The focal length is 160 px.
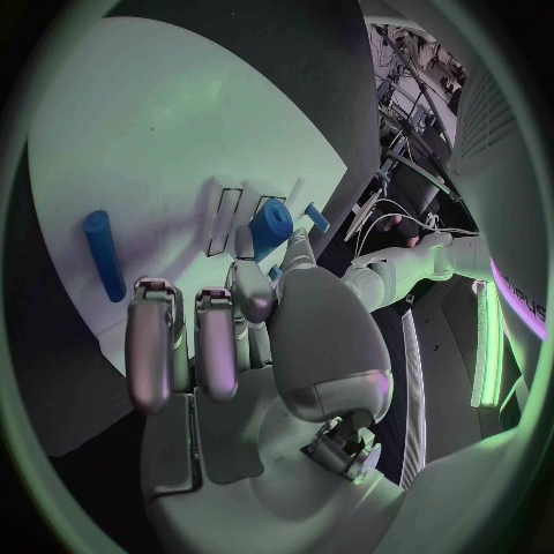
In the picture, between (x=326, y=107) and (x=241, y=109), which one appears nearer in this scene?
(x=241, y=109)

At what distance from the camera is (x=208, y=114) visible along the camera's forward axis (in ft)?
0.210

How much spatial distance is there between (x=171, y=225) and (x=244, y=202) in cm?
5.7

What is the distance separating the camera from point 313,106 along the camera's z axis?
11.0 centimetres

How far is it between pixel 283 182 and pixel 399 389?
2434 mm

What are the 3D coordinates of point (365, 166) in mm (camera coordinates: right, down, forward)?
(272, -258, 363)

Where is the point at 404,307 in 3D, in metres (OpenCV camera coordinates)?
(2.715, 0.521, 2.473)

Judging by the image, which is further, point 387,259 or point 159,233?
point 387,259

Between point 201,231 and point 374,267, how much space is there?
1.271ft

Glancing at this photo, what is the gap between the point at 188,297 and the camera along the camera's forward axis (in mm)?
163

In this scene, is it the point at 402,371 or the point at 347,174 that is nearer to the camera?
the point at 347,174

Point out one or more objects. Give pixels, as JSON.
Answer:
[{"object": "board", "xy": [137, 140]}, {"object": "blue rod", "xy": [104, 253]}, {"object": "short blue cylinder", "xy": [271, 225]}]

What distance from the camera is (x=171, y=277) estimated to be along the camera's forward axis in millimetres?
123

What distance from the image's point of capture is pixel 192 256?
129mm

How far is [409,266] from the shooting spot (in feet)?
1.030

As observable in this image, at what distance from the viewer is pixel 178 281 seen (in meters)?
0.133

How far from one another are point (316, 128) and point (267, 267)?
0.637 ft

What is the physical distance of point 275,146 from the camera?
115 millimetres
